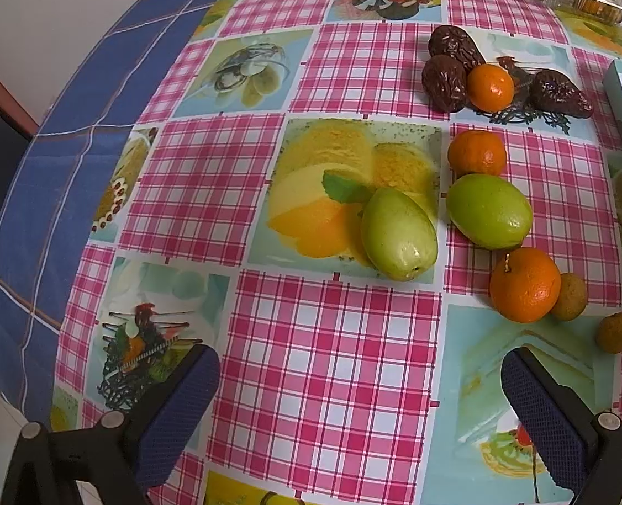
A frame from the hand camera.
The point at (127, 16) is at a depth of 45.5 cm.
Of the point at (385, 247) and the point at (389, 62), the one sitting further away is the point at (389, 62).
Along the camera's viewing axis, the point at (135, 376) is 20.4 cm out.
